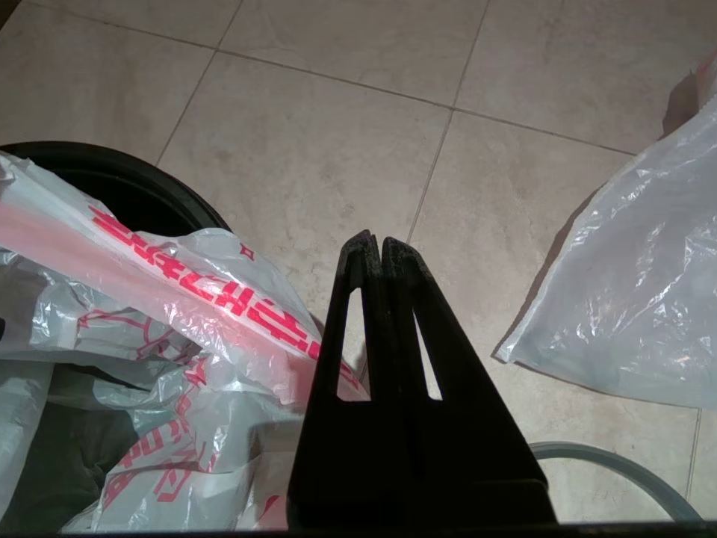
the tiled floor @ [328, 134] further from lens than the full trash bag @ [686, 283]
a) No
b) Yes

b

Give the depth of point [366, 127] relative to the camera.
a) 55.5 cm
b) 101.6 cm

a

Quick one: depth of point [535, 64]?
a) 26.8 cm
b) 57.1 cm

b

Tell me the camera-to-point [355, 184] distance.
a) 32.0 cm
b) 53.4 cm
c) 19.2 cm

b

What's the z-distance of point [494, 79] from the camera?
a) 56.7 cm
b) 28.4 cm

a

